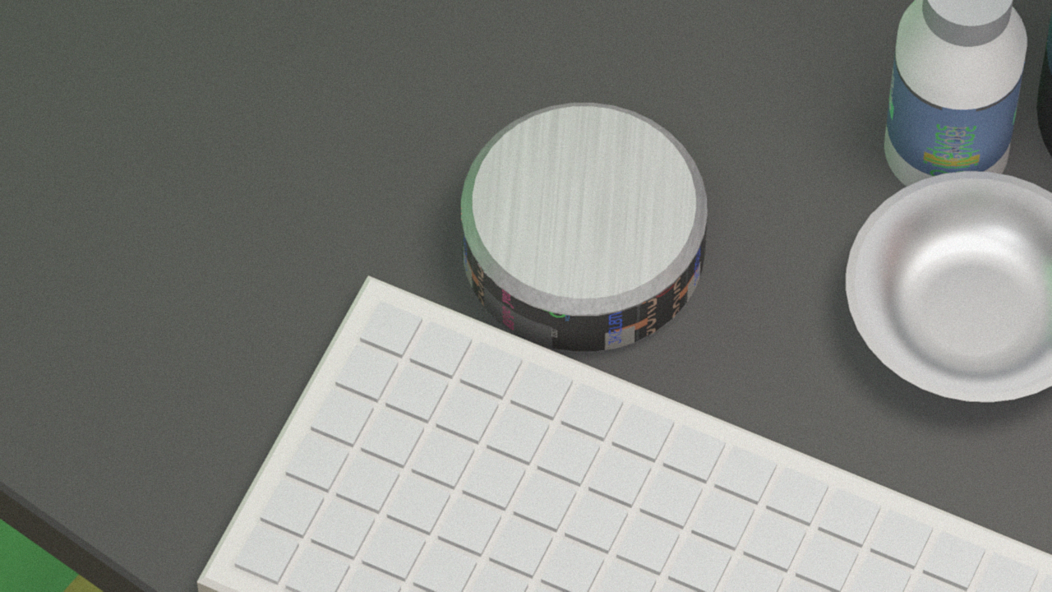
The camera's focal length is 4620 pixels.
Estimate depth: the can at (583, 227). Round it. ~1.6 m
Estimate depth: the spot at pixel (914, 528). Round it. ~1.5 m
Estimate depth: the bottle at (954, 88). Round it. ~1.6 m
Estimate depth: the spot at pixel (476, 488). Round it. ~1.6 m
